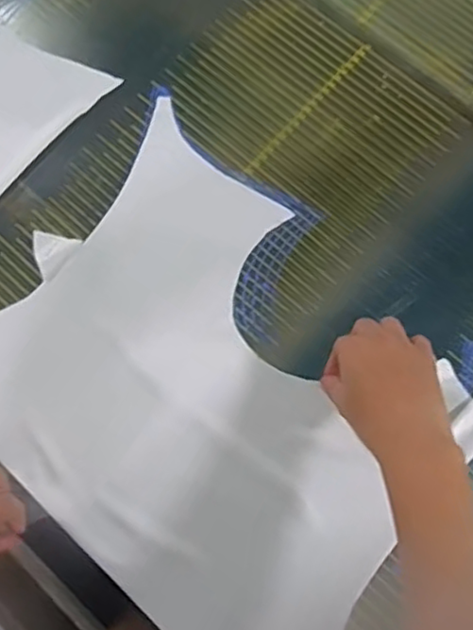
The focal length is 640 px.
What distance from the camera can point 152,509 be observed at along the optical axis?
57.1cm

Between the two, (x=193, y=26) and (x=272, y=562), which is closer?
(x=272, y=562)

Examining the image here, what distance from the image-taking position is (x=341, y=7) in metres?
0.656

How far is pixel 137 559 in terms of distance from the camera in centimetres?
56.3

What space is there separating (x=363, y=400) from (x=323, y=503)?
0.415 ft

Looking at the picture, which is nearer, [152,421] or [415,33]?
[152,421]

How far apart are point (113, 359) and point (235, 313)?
118 millimetres

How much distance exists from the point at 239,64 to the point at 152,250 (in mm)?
222

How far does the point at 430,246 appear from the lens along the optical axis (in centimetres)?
61.0

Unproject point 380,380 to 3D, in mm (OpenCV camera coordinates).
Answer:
(108, 47, 486)

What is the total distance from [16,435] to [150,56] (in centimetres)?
39.6

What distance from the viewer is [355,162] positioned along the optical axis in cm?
62.2

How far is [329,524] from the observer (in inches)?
22.13

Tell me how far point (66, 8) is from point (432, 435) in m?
0.565

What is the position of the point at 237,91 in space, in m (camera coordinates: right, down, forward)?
(0.001, -0.235, 0.644)

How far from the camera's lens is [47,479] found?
574 mm

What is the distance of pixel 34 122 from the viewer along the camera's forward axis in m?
0.636

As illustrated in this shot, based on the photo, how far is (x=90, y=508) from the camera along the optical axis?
56.5 cm

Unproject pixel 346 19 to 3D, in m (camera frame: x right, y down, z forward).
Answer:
(0.119, -0.321, 0.654)

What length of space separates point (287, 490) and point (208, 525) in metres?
0.074

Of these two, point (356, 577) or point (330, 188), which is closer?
point (356, 577)
